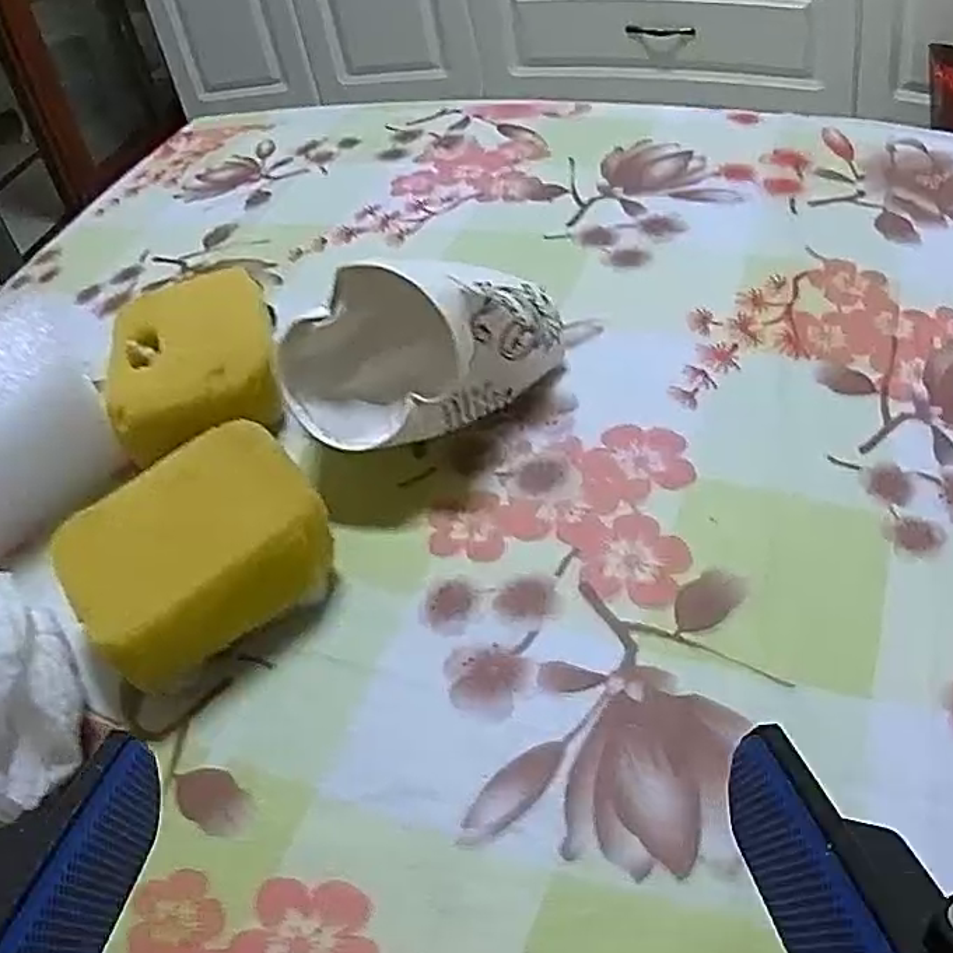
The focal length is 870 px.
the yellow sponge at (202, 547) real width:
2.6 inches.
